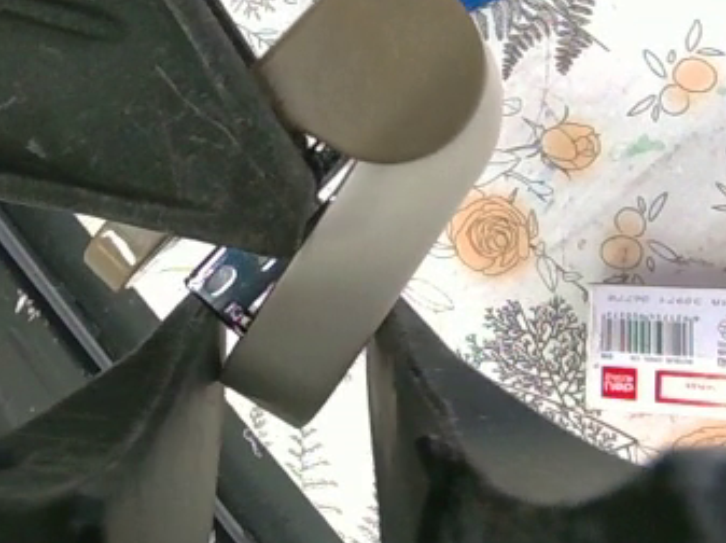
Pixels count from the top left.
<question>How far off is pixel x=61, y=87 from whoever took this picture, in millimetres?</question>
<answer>103 millimetres.</answer>
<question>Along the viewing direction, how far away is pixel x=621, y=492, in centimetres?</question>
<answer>3.4 centimetres.</answer>
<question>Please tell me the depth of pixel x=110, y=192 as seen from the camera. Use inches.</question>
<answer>4.2 inches.</answer>
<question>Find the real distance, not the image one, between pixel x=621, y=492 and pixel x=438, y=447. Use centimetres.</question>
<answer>5.0 centimetres.</answer>
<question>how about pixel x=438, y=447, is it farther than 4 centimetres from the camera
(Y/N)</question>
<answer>Y.</answer>
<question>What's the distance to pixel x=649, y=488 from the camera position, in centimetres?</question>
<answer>3.5 centimetres.</answer>
